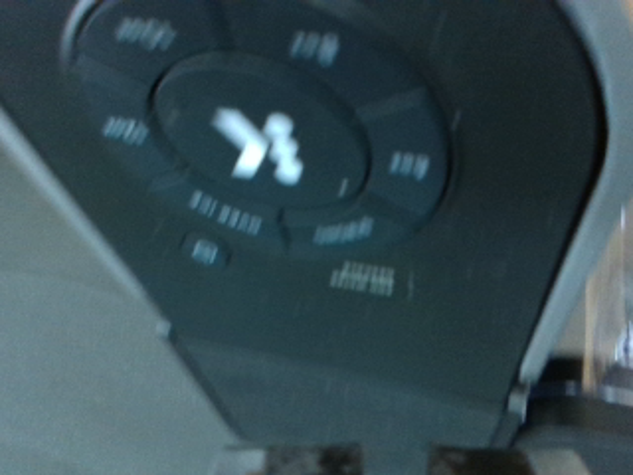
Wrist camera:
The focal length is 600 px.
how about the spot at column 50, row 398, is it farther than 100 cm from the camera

no

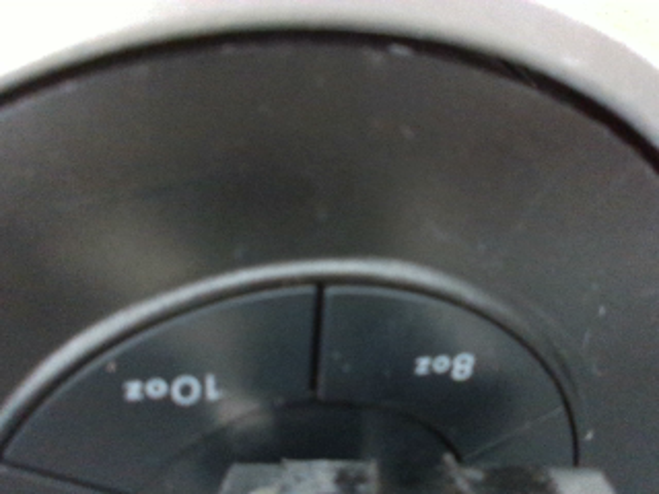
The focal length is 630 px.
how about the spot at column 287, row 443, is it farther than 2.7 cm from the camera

yes

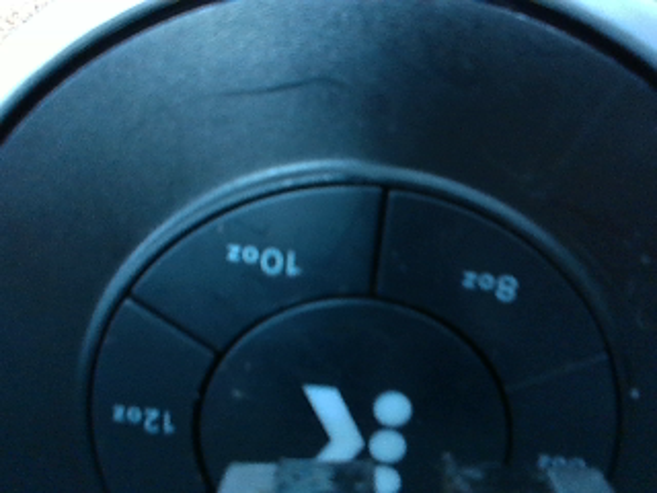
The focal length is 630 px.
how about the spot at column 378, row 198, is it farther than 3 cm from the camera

yes

